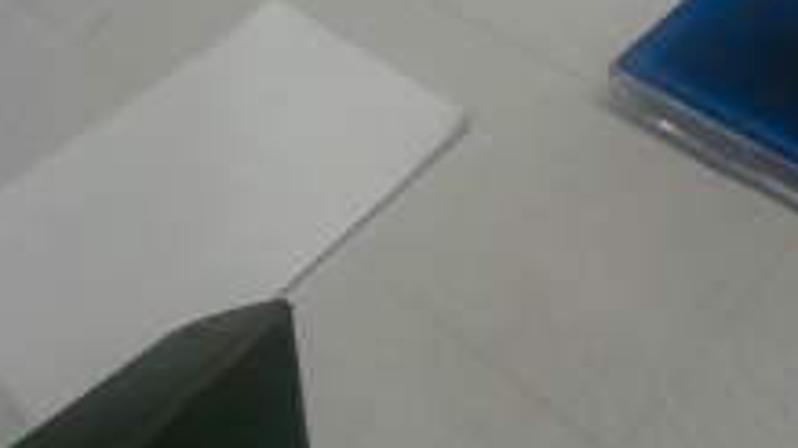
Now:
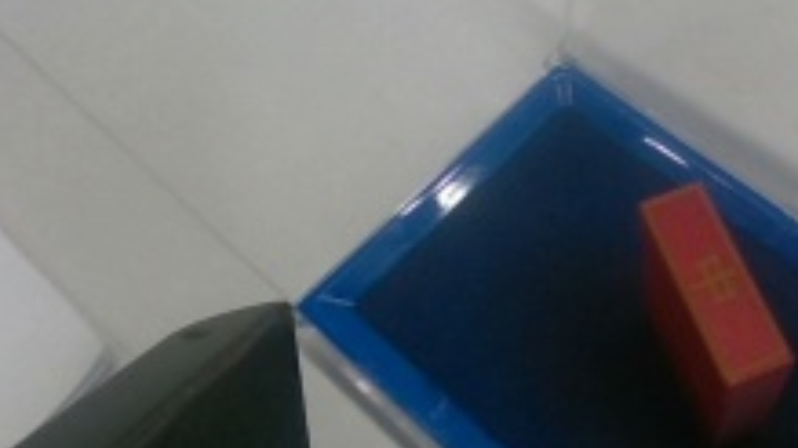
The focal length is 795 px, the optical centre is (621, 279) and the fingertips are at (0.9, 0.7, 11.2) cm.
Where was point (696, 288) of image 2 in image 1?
out of view
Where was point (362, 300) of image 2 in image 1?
[659, 54]
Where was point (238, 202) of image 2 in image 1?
[539, 30]
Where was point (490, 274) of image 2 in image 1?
[746, 36]
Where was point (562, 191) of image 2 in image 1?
out of view
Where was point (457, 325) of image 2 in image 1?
[729, 64]
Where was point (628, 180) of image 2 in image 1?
out of view
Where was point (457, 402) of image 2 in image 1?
[738, 102]
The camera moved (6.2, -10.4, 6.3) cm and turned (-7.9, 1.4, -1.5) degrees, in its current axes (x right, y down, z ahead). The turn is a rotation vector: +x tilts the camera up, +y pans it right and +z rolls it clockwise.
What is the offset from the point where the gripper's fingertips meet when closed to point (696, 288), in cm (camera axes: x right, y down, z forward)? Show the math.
Match in image 1: out of view, so can't triangulate
Depth ≈ 11.5 cm
Right of the camera = (x − centre x) × depth / focal length = (696 − 621) × 11.5 / 795 = 1.1 cm
Down from the camera = (y − centre y) × depth / focal length = (288 − 279) × 11.5 / 795 = 0.1 cm
From the fingertips = (right, down, depth) − fingertips = (1.1, 0.1, 11.5) − (0.9, 0.7, 11.2) = (0.2, -0.6, 0.3) cm
Between the fingers? yes
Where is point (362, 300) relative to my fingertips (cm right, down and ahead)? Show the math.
Match in image 1: (659, 54)
Lens distortion: small
Without the rotation = (659, 54) rotated by (7.9, -1.4, 1.5) degrees = (649, -69)
Disparity in y = -69 − 300 = -369 px
Pixels from centre = -69 − 279 = -348 px
Depth = (focal length × move down − pixels from centre × move ahead) / disparity = (795 × (-10.4) − (-348) × 6.3) / (-369) = (-8268 − (-2192.4)) / (-369) = -6075.6 / (-369) = 16.5 cm
Right of the camera = (x − centre x) × depth / focal length = (362 − 621) × 16.5 / 795 = -5.4 cm
Down from the camera = (y − centre y) × depth / focal length = (300 − 279) × 16.5 / 795 = 0.4 cm
From the fingertips = (right, down, depth) − fingertips = (-5.4, 0.4, 16.5) − (0.9, 0.7, 11.2) = (-6.3, -0.3, 5.3) cm
Between the fingers? no
